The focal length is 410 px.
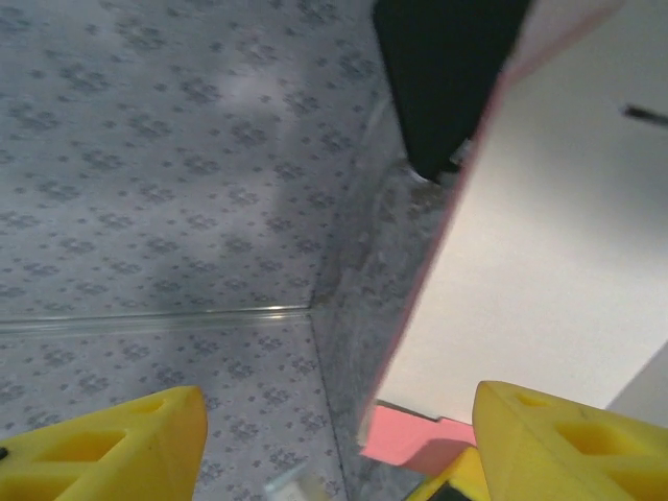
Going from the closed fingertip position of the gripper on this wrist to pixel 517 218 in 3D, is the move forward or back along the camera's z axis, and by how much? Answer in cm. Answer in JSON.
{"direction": "forward", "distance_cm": 7.6}

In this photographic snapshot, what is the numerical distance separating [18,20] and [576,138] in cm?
53.6

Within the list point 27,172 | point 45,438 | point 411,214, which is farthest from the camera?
point 27,172

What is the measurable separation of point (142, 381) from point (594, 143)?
2.648 feet

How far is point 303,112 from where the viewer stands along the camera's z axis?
56.4 cm

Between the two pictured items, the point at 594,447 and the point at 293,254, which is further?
the point at 293,254

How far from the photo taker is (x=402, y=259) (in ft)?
1.582

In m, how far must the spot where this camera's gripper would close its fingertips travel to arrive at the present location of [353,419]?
0.603

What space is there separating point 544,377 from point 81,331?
2.739 feet

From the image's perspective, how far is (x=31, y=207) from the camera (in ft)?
1.935

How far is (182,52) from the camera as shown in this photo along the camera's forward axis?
475 mm

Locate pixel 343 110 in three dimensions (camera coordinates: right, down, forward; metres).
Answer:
(0.012, -0.199, 0.574)

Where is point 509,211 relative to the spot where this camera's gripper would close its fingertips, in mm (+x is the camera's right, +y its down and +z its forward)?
(71, -52, 75)

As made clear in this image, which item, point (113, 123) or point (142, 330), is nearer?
point (113, 123)

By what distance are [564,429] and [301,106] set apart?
54.5 cm

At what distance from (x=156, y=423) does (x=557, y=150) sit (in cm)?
15.8

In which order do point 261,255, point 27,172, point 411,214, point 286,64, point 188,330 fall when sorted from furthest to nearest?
point 188,330 → point 261,255 → point 27,172 → point 286,64 → point 411,214

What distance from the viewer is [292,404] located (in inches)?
30.98

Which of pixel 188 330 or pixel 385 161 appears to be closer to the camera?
pixel 385 161

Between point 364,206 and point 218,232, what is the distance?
27.1 cm

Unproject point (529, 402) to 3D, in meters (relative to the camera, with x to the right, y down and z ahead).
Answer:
(0.039, 0.030, 0.081)

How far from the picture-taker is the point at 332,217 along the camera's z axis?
733 millimetres

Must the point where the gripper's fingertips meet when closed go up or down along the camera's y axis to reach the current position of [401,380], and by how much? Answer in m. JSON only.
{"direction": "down", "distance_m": 0.037}

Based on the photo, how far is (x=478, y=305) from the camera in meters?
0.198

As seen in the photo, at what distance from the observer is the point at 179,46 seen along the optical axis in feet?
1.541

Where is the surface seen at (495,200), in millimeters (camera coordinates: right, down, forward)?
(65, -20, 166)

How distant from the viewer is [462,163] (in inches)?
11.73
